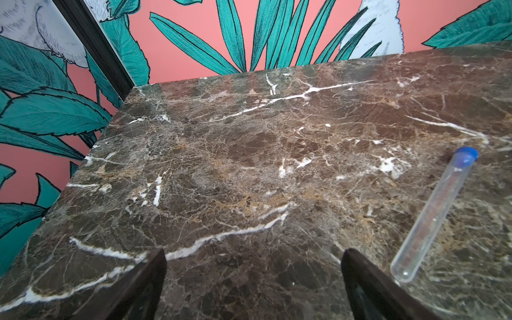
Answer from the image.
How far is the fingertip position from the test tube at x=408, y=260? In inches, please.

My estimate: 5in.

